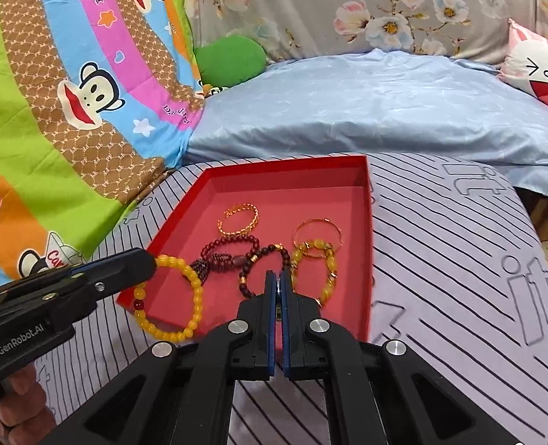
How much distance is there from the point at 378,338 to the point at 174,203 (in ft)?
1.255

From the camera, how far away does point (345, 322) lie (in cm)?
19.0

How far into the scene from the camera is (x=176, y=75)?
68.3 cm

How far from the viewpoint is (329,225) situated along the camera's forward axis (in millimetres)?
279

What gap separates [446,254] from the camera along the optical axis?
20.4 cm

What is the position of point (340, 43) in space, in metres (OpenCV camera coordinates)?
(0.304, -0.825, 0.879)

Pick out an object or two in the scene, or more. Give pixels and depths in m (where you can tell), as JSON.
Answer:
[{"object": "cartoon blanket", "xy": [60, 110]}, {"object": "sheet", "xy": [454, 268], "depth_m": 0.189}, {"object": "red tray", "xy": [288, 164], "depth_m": 0.322}, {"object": "amber bracelet", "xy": [314, 264]}, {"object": "yellow bead bracelet", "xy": [198, 291]}]

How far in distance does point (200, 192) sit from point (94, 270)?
260mm

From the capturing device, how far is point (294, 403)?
0.153 metres

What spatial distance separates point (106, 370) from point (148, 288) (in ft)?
0.405

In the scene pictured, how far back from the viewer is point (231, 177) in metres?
0.362

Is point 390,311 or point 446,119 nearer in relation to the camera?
point 390,311

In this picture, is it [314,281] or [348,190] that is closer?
[314,281]

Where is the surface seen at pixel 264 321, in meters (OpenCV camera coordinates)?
(-0.004, 0.036, 0.084)

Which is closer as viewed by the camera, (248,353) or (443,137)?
(248,353)

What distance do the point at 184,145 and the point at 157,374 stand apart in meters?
0.575

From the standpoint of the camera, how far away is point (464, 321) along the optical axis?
0.495 feet

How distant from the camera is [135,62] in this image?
531 mm
